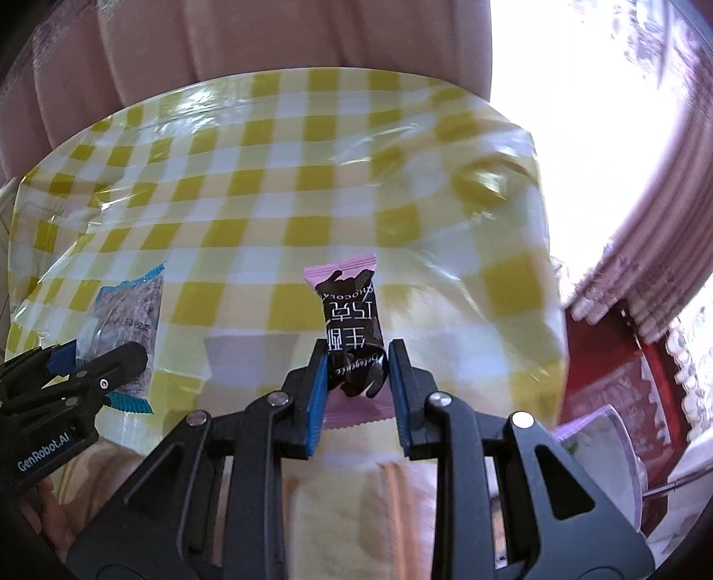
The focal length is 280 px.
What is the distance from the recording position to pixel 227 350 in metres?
0.228

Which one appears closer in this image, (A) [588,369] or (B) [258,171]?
(B) [258,171]

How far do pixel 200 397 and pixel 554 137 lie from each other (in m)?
0.989

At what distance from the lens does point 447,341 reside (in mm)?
243

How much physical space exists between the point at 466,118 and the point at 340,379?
1.079ft

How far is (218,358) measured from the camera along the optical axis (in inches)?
8.75

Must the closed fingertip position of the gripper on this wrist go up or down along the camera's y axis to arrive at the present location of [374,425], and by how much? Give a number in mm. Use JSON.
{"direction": "down", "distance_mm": 78}

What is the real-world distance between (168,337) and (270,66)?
20.03 inches

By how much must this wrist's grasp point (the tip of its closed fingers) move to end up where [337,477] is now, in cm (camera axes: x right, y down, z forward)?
(-1.8, 11.1, 4.1)

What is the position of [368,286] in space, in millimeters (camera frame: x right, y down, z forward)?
(4, 2, 122)

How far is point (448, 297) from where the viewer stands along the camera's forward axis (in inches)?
10.61

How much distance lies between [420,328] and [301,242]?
0.172 m

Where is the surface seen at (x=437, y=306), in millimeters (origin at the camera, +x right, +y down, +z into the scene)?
(79, 25, 267)

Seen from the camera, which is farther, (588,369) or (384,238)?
(588,369)

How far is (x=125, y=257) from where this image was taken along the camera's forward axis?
0.954 feet

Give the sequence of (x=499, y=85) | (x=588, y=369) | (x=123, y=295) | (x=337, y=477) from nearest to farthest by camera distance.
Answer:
(x=123, y=295) < (x=337, y=477) < (x=499, y=85) < (x=588, y=369)

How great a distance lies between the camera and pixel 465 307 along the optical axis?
25.9cm

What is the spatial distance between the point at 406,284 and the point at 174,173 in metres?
0.457

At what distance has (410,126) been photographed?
0.359 m

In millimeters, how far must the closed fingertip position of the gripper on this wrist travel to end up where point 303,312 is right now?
144

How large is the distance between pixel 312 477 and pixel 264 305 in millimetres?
167

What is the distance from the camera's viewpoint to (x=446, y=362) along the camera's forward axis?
9.10 inches

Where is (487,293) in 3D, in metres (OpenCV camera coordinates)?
(0.127, 0.011, 0.250)

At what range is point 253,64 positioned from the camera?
388mm

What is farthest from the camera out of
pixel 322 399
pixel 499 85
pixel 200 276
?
pixel 499 85

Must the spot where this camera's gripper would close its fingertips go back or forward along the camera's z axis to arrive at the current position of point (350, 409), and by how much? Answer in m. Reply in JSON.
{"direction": "back", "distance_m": 0.027}
